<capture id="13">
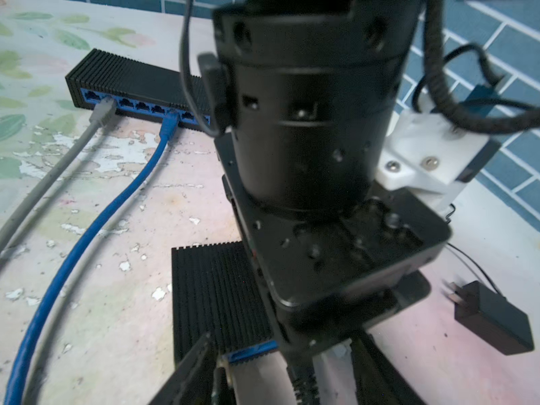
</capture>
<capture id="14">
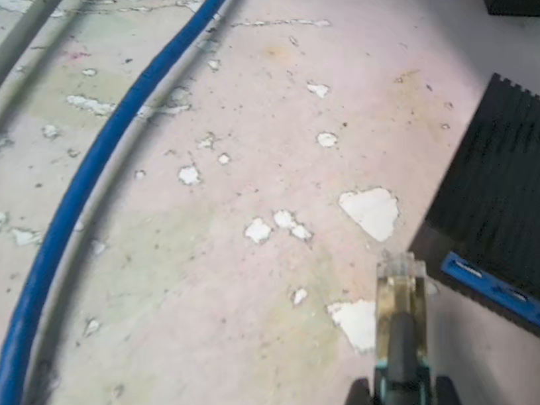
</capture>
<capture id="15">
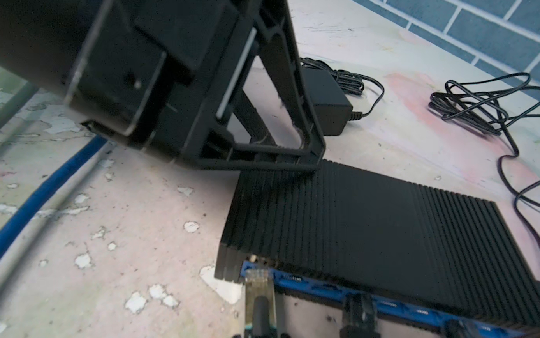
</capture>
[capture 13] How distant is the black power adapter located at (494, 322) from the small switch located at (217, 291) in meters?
0.228
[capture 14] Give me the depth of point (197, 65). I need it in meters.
0.188
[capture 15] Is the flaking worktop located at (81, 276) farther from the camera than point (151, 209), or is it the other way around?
point (151, 209)
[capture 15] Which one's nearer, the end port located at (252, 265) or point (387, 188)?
end port located at (252, 265)
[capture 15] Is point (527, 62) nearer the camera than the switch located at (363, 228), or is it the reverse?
switch located at (363, 228)
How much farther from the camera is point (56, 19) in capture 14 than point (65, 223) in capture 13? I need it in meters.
0.032
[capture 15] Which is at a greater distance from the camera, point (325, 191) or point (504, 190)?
point (504, 190)
